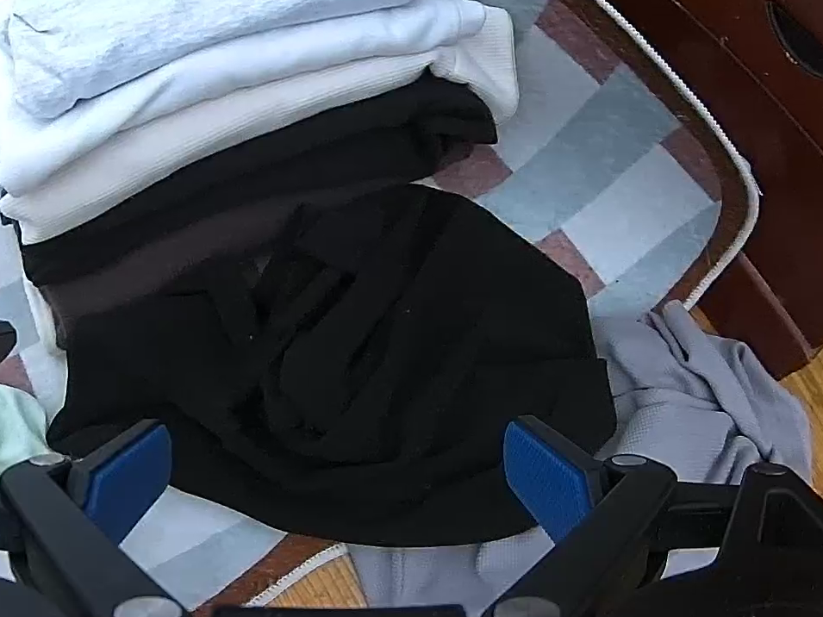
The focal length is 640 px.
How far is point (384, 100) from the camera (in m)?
0.426
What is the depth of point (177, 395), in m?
0.399
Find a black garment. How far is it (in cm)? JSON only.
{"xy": [343, 391], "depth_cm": 37.4}
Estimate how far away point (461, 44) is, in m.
0.433
